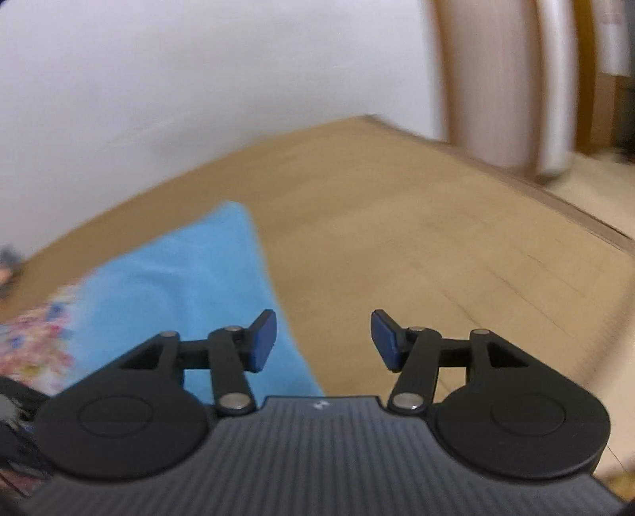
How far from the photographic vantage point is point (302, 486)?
4.0 centimetres

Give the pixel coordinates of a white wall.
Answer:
(199,79)

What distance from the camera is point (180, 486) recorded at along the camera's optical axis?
0.117ft

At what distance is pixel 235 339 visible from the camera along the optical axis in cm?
9.9

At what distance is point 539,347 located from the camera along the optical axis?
210 millimetres

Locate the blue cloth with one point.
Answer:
(179, 286)

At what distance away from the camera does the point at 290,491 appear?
0.04 meters

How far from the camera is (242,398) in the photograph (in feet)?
0.20

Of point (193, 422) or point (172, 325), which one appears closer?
point (193, 422)

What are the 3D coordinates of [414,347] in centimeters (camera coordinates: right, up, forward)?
(2.8, -2.5, 8.7)

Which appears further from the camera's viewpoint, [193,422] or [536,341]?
[536,341]

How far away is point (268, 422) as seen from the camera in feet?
0.18

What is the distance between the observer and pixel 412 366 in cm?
7.6

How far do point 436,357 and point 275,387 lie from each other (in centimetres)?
19.3

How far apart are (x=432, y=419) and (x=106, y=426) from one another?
0.07 metres

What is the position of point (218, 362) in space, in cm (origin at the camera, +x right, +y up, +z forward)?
(-3.0, -2.7, 7.8)

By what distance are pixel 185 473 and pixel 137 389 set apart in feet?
0.10

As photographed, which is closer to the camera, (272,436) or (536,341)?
(272,436)
